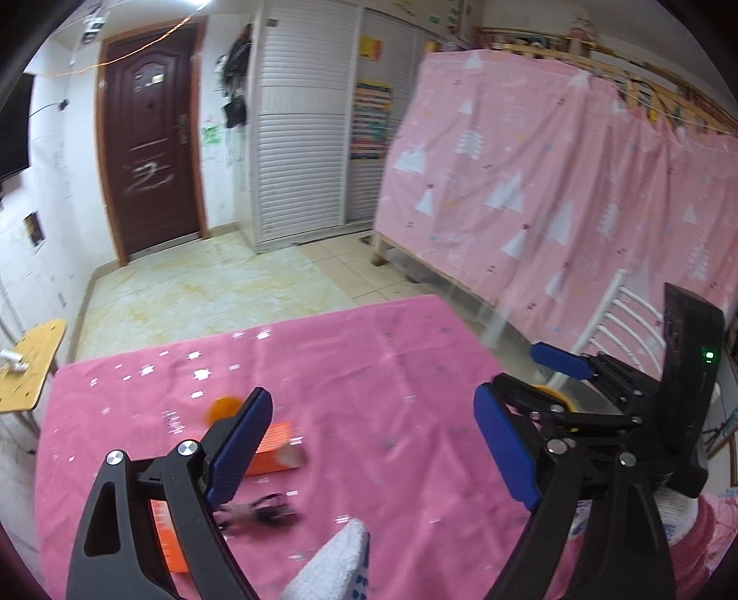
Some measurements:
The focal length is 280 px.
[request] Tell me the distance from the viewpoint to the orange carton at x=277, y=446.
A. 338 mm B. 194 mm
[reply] B. 194 mm
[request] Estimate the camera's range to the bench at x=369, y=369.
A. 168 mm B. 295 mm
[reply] B. 295 mm
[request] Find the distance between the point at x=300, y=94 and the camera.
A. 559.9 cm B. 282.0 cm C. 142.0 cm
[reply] C. 142.0 cm
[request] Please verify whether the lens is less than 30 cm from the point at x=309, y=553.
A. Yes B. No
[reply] A. Yes
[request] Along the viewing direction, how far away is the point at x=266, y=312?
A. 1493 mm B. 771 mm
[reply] A. 1493 mm
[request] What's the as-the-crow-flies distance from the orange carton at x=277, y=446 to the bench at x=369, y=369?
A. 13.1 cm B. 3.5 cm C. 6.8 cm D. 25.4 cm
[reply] A. 13.1 cm
